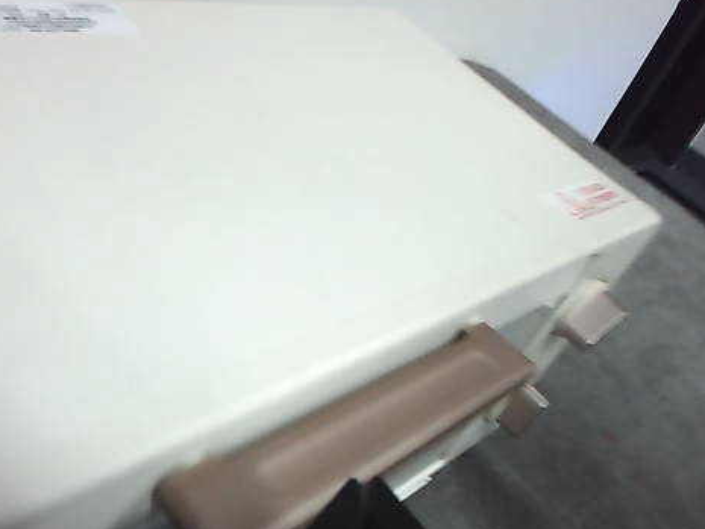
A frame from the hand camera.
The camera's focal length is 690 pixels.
hand lateral shift for the oven at (x=202, y=238) - left: 0.05 meters
forward fingertip travel left to the oven at (x=202, y=238) - 0.10 meters
